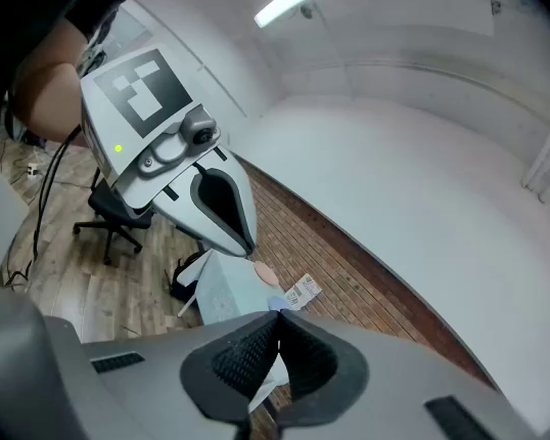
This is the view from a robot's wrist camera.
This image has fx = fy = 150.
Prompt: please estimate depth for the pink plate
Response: Roughly 123 centimeters.

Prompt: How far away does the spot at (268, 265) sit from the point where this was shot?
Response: Roughly 145 centimeters.

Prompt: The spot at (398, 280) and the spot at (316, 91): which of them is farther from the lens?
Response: The spot at (316, 91).

